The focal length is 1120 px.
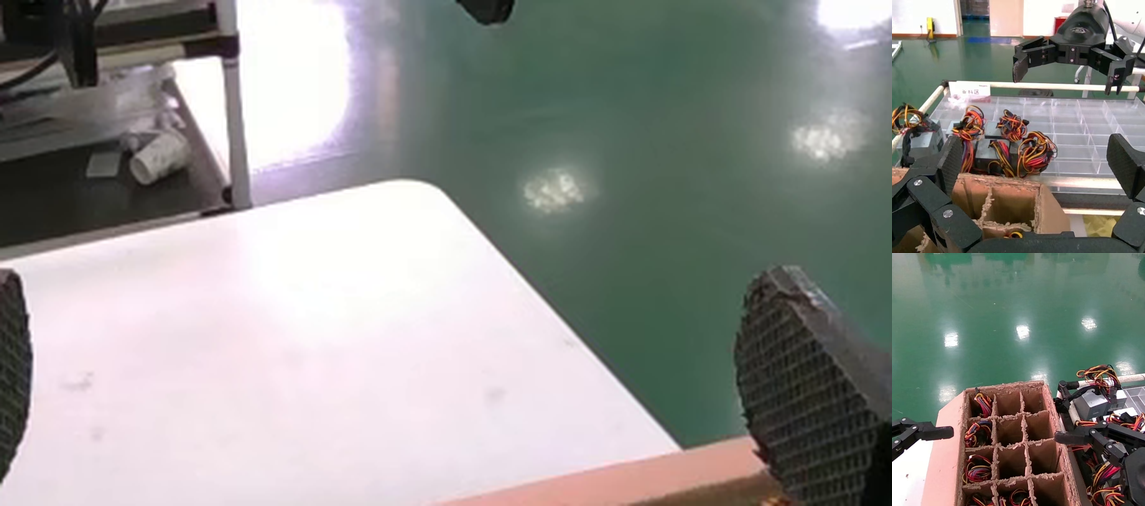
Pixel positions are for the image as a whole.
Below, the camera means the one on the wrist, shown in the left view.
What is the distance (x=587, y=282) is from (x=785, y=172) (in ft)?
2.366

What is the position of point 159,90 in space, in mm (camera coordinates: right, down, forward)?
(-546, -307, 2059)

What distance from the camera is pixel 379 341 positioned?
1.006 meters

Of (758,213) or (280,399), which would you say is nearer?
(280,399)

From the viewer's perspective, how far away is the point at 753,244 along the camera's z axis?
8.664 ft

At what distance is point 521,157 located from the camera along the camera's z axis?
116.25 inches

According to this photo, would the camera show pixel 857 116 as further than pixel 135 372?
Yes

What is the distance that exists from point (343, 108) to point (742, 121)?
1095 millimetres

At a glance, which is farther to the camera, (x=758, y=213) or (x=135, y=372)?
(x=758, y=213)

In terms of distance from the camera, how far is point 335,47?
11.545 ft

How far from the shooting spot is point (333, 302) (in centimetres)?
105.4

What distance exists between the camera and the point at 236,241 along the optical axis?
1141mm

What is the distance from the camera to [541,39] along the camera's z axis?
3567mm

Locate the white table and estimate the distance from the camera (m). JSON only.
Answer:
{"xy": [289, 387], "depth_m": 0.953}

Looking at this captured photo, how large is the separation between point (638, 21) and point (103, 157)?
7.366 ft

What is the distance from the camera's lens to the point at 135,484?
0.850m

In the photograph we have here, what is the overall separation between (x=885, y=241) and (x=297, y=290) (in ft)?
6.425

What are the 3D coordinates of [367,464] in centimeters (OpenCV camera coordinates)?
(-6.4, 16.6, 87.8)
